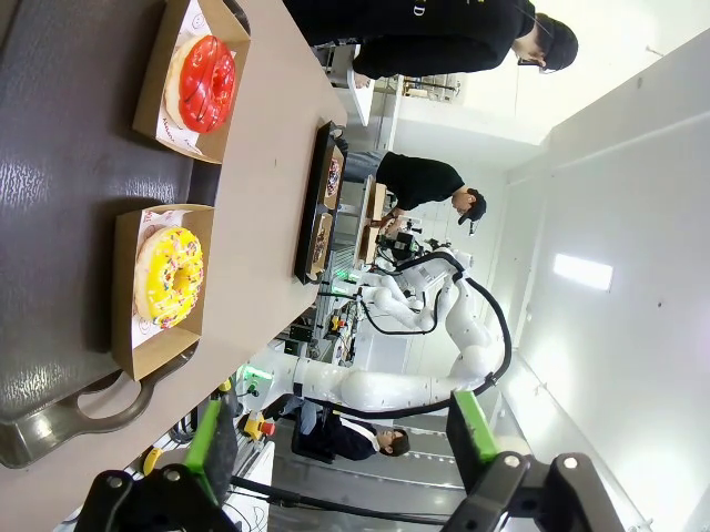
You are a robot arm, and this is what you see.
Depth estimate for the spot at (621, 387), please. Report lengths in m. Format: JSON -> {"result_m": 1.68}
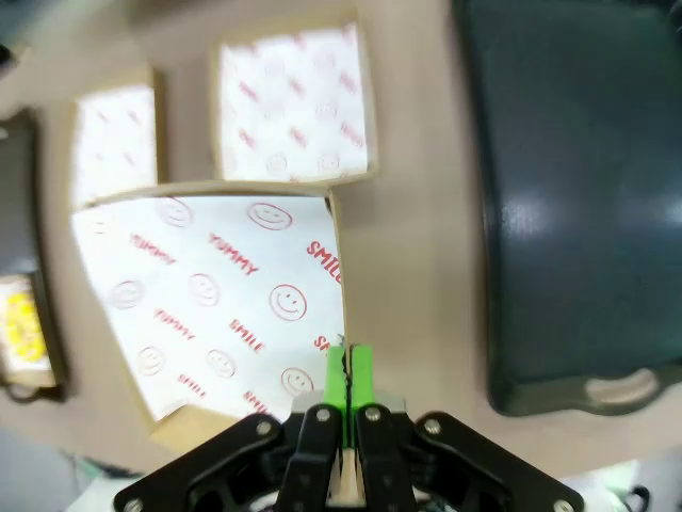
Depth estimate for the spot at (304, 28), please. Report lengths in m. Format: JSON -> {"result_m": 0.29}
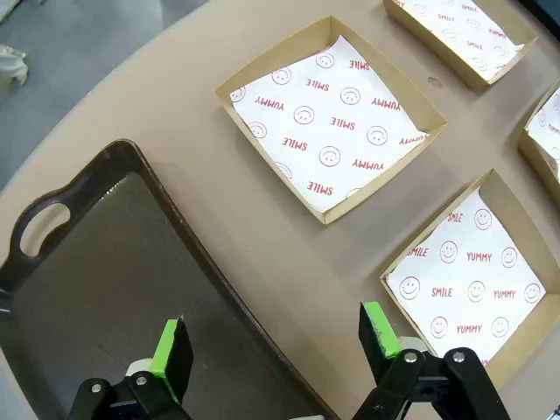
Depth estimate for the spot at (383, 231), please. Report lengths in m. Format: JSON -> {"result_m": 0.24}
